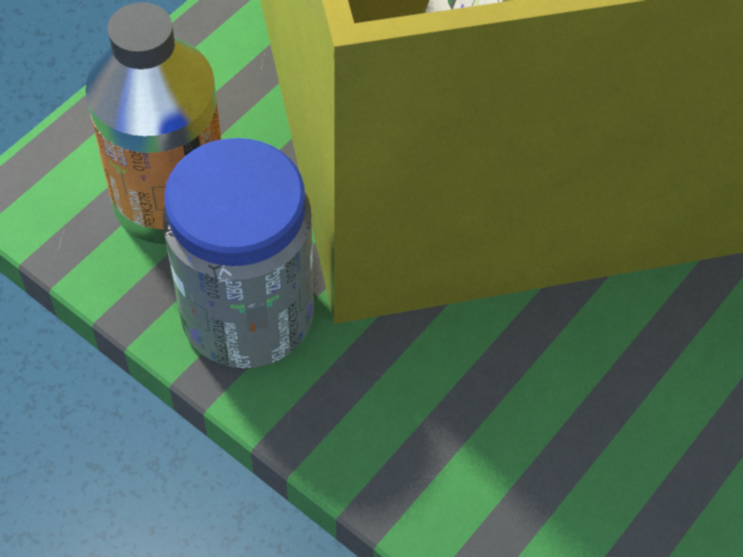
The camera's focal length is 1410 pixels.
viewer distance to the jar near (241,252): 24.7 inches.
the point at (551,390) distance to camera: 28.3 inches.
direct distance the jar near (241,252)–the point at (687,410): 9.8 inches.
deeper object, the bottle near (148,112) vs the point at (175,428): The point at (175,428).
